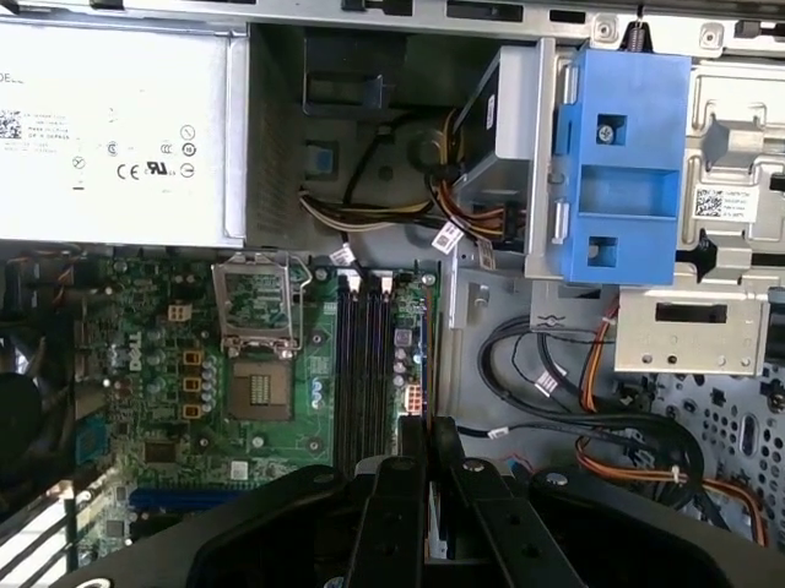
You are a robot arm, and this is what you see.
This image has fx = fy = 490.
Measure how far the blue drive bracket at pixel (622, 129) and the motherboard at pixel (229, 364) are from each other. ~10.5 in
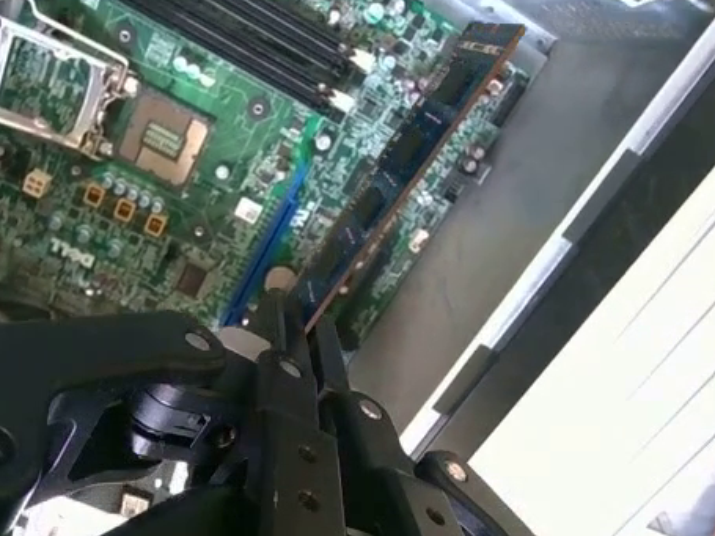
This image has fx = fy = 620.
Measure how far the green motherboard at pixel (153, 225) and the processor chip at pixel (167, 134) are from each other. ~2.0 in
